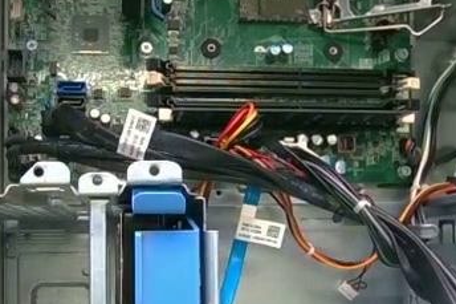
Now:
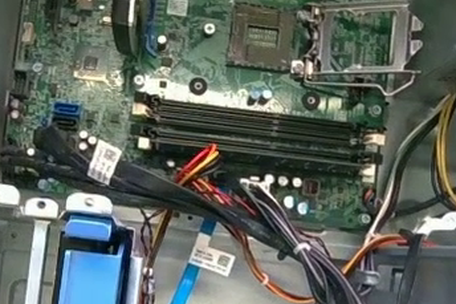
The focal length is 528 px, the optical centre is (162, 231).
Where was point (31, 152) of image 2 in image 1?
[39, 138]
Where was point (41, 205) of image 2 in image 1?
[98, 180]
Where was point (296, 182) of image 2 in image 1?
[331, 139]
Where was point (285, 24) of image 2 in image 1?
out of view
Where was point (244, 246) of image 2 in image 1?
[288, 214]
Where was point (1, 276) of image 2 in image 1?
[20, 283]
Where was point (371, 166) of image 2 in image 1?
[411, 112]
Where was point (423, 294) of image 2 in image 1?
out of view
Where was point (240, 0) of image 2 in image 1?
out of view
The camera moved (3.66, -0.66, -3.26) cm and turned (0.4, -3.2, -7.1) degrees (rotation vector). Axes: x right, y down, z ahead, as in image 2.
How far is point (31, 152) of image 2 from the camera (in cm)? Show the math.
Same point in image 1: (39, 138)
Lens distortion: small
Corrected for the turn = (39, 138) rotated by (-0.4, 3.2, 7.1) degrees = (82, 130)
Parallax in x = 82 − 31 = 51 px
Pixels from centre = 82 − 162 = -80 px
Depth = (focal length × move right − pixels from centre × move ahead) ÷ parallax = (528 × 3.66 − (-80) × (-3.26)) ÷ 51 = (1932.48 − 260.8) ÷ 51 = 1671.68 ÷ 51 = 32.8 cm
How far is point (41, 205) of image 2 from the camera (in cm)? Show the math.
Same point in image 1: (98, 180)
Lens distortion: small
Corrected for the turn = (98, 180) rotated by (-0.4, 3.2, 7.1) degrees = (134, 178)
Parallax in x = 134 − 41 = 93 px
Pixels from centre = 134 − 162 = -28 px
Depth = (focal length × move right − pixels from centre × move ahead) ÷ parallax = (528 × 3.66 − (-28) × (-3.26)) ÷ 93 = (1932.48 − 91.28) ÷ 93 = 1841.2 ÷ 93 = 19.8 cm
